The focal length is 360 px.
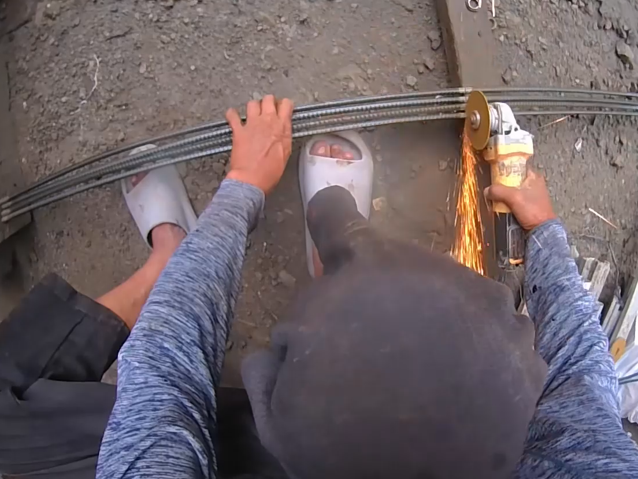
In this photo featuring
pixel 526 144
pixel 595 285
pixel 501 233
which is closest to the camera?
pixel 526 144

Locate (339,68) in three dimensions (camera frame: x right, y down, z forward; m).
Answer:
(0.024, -0.288, 0.553)

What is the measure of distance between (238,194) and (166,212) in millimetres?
219

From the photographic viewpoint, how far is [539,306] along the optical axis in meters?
0.425

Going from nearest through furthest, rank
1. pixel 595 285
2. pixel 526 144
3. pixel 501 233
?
pixel 526 144
pixel 501 233
pixel 595 285

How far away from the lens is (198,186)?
0.600 m

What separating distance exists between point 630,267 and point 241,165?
40.63 inches

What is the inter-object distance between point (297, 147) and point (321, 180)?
0.082 metres

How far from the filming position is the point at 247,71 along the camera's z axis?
0.550 metres

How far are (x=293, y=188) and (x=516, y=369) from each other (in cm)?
53.2

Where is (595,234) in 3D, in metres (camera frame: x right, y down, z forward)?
(0.671, -0.012, 0.679)

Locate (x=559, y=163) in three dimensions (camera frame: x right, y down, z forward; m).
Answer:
(0.508, -0.168, 0.624)

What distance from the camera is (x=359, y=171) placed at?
0.556 meters

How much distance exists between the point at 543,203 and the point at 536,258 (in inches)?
3.33

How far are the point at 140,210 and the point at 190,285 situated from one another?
1.055 feet

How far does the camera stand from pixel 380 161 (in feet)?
1.972

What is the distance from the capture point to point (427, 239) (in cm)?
64.1

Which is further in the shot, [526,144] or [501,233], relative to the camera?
[501,233]

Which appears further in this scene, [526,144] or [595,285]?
[595,285]

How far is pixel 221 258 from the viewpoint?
0.348 meters

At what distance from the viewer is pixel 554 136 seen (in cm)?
60.4

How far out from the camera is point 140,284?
0.449m

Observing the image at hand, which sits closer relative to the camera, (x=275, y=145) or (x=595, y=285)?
(x=275, y=145)
